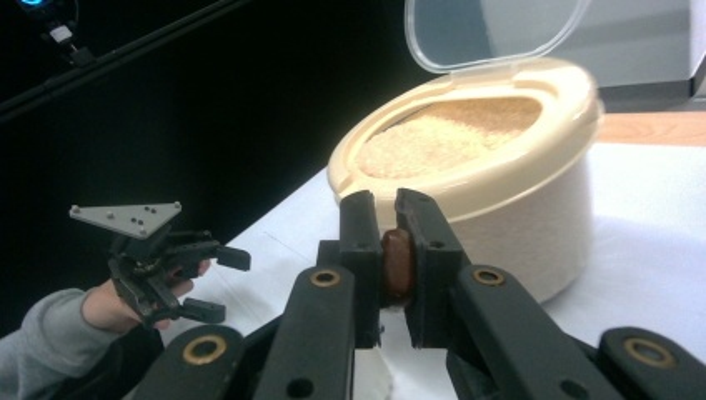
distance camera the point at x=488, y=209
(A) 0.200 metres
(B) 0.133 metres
(A) 0.200 metres
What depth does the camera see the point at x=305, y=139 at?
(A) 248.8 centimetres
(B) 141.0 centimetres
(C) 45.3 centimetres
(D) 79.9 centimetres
(B) 141.0 centimetres
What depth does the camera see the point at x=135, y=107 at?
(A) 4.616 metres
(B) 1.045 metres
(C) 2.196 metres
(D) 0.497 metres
(B) 1.045 metres
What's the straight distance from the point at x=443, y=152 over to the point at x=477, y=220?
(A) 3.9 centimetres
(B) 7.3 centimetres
(B) 7.3 centimetres
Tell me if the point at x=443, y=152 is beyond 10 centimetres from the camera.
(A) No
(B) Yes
(B) Yes
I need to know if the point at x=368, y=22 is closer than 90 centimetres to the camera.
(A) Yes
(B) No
(B) No
